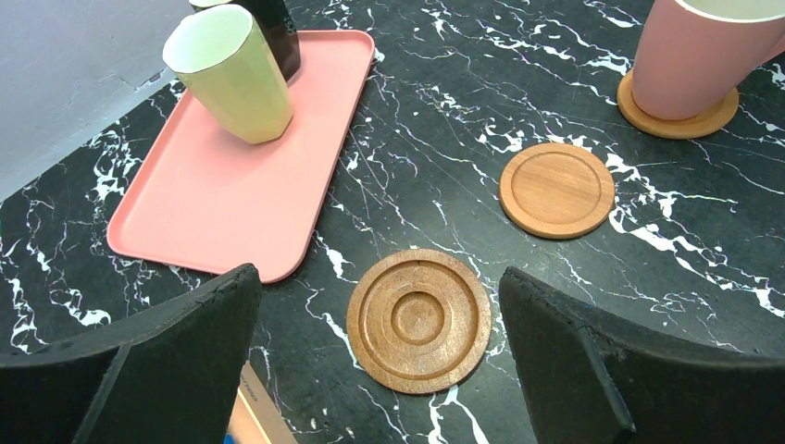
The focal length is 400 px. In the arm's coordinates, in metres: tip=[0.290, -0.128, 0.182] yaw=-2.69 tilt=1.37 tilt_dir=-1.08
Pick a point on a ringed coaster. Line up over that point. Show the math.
Ringed coaster: at (418, 320)
Spot straight below the gripper: (423, 352)
Error right in the picture ≈ -0.003 m
Error up in the picture ≈ 0.024 m
Picture right, in the arm's axes = (cos(yaw), sin(yaw)) = (cos(-2.69), sin(-2.69)) = (-0.900, -0.436)
Picture up, in the arm's axes = (-sin(yaw), cos(yaw)) = (0.436, -0.900)
Move = error right · picture right + error up · picture up = -0.003 · (-0.900, -0.436) + 0.024 · (0.436, -0.900) = (0.013, -0.020) m
Target = tip + move = (0.290, -0.128) + (0.013, -0.020) = (0.303, -0.148) m
Length of the move = √(0.013² + (-0.020)²) = 0.024 m
Lined up before the move (within 0.02 m)? 0.024 ≥ 0.02, so no
